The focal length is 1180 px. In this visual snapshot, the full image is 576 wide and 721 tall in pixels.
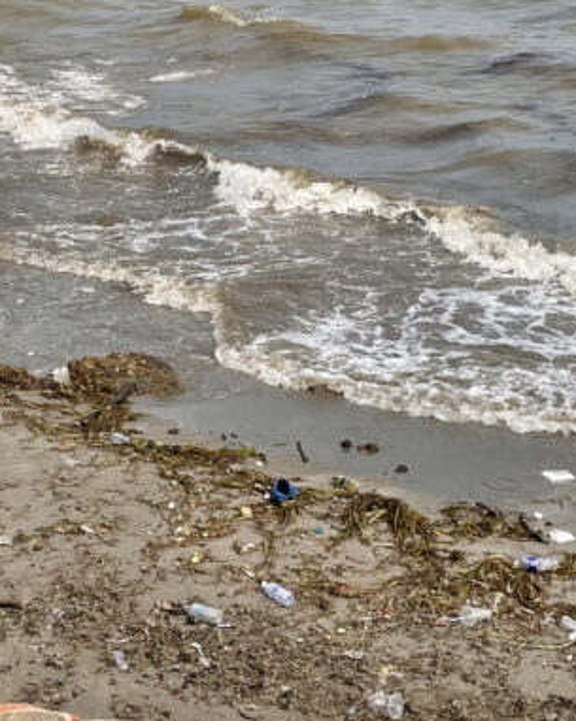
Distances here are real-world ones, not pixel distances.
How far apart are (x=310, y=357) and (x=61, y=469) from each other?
216 cm

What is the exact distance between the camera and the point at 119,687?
15.8ft

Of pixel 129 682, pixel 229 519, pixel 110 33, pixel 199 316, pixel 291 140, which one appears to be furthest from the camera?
pixel 110 33

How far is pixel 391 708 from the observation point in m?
4.80

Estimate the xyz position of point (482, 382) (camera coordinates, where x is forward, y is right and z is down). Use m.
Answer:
(7.75, 1.25, 0.13)

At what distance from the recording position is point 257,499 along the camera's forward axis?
638cm

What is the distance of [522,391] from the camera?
763 centimetres

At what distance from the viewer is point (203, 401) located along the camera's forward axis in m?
7.48

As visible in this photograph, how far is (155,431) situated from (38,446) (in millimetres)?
724

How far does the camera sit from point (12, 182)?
11.8 meters

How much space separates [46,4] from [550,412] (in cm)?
1814

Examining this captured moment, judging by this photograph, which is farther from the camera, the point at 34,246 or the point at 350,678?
the point at 34,246

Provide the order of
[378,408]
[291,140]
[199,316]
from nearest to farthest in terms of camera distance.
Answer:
[378,408], [199,316], [291,140]

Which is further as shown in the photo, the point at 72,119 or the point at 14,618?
the point at 72,119

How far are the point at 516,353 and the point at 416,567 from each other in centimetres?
270

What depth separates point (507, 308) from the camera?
898cm

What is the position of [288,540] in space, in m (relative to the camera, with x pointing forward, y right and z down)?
(6.03, -0.01, 0.90)

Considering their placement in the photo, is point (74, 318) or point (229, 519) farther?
point (74, 318)

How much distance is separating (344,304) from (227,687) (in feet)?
14.9

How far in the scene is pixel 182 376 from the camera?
307 inches

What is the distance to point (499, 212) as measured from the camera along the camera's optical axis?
11300 mm

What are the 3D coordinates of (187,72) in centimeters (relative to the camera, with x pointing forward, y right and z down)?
(1745, -150, -434)

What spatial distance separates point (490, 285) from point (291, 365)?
2304 millimetres
